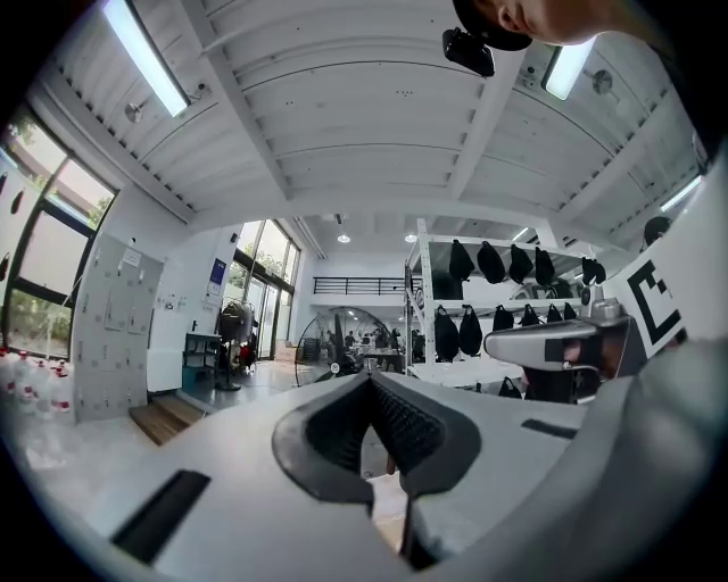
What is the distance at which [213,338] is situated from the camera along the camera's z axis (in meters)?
2.356

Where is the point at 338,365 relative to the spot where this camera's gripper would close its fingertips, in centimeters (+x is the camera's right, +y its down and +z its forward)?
(-17.1, 41.7, 87.3)

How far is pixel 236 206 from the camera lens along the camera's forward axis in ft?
6.569

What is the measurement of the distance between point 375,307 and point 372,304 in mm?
194

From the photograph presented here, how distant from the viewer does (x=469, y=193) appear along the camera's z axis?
172.9 cm

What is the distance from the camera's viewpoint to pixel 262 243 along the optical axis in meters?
4.433

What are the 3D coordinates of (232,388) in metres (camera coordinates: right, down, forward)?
(-2.027, 1.535, 2.019)

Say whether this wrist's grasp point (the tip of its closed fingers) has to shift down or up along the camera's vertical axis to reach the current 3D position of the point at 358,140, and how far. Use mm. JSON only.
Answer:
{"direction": "up", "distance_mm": 1433}

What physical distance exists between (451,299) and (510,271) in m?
0.456

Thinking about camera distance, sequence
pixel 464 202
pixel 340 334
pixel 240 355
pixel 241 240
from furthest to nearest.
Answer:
1. pixel 241 240
2. pixel 240 355
3. pixel 464 202
4. pixel 340 334

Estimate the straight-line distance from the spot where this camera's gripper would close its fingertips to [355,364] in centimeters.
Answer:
104.6

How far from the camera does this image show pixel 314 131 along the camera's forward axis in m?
1.203

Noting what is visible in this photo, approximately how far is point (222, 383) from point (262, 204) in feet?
9.232

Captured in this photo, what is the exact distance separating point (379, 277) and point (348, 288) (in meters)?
1.343

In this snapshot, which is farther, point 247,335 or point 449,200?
point 247,335

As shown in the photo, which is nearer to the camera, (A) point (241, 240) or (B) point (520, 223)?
(B) point (520, 223)

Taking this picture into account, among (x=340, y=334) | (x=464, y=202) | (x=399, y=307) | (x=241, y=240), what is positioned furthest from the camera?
(x=399, y=307)

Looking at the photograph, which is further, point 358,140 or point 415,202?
point 415,202

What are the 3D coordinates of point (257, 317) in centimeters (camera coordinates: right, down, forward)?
(-306.8, 84.8, 440.1)

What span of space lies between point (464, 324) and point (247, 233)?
4.879 m

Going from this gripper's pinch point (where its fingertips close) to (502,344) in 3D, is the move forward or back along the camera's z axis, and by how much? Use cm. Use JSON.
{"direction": "forward", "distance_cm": 2.0}

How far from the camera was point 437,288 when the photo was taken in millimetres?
1103

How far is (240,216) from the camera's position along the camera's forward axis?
1957mm

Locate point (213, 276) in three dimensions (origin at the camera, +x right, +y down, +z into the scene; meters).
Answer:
(-2.863, -0.213, 2.616)

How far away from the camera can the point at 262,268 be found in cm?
449.8

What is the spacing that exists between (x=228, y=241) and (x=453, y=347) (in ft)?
13.606

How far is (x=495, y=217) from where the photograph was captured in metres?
1.763
